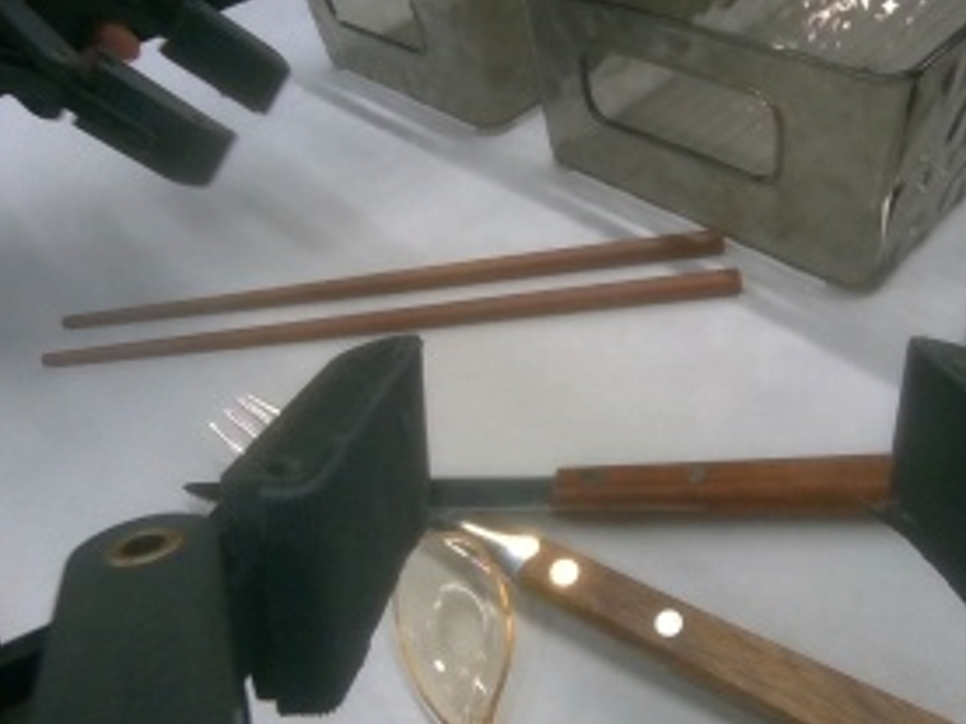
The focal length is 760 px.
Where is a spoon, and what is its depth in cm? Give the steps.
Pixel: (449, 603)
Edge pixels: (397, 641), (512, 641)
Size in pixels = 512 − 397 = 115 px
Real size ≈ 2.9 cm
Distance from the camera = focal length × real size / size in pixels = 760 × 2.9 / 115 = 19.2 cm
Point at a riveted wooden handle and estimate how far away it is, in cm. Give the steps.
Pixel: (764, 673)
Edge pixels: (726, 693), (752, 636)
Size in pixels = √((752 − 726)² + (693 − 636)²) = 63 px
Real size ≈ 1.3 cm
Distance from the camera = focal length × real size / size in pixels = 760 × 1.3 / 63 = 15.7 cm
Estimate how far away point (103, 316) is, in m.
0.29
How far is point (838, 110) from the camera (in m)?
0.20
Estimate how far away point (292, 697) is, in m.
0.07
